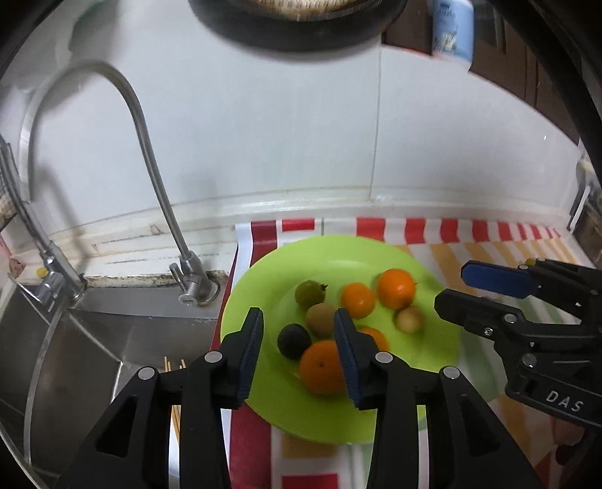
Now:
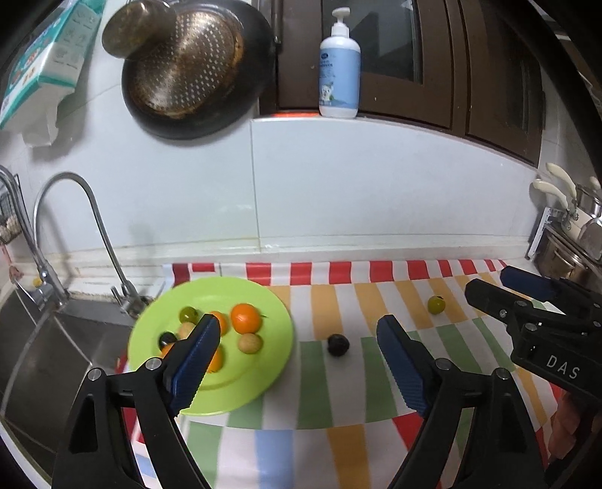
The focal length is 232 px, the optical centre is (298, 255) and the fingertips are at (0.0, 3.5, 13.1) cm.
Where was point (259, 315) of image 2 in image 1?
[413, 283]
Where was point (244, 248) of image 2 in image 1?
[351, 199]
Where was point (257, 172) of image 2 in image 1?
[382, 106]
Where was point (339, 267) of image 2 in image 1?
[448, 224]
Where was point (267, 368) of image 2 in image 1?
[443, 348]
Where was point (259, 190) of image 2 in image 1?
[382, 129]
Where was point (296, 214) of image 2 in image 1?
[415, 162]
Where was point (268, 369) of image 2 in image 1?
[441, 352]
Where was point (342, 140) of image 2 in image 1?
[465, 91]
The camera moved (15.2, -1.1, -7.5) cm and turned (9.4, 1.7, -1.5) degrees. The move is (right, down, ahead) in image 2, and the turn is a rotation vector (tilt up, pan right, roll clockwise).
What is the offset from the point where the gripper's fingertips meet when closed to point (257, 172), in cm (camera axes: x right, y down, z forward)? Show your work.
In image 1: (382, 106)
Lens distortion: too large to triangulate
Depth by eye ≈ 31.4 cm
Right of the camera ≈ -6.0 cm
Down from the camera ≈ -12.0 cm
Offset = (right, down, depth) − fingertips = (-6.0, -12.0, 31.4) − (0.0, 3.5, 13.1) = (-6.0, -15.5, 18.3) cm
Between the fingers? no
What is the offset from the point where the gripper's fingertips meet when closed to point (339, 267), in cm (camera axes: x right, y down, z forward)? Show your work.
In image 1: (448, 224)
Lens distortion: too large to triangulate
Depth by eye ≈ 38.2 cm
Right of the camera = (x − centre x) × depth / focal length = (339 − 298) × 38.2 / 232 = 6.8 cm
Down from the camera = (y − centre y) × depth / focal length = (267 − 255) × 38.2 / 232 = 2.0 cm
Offset = (right, down, depth) − fingertips = (6.8, 2.0, 38.2) − (0.0, 3.5, 13.1) = (6.8, -1.5, 25.1) cm
Between the fingers? no
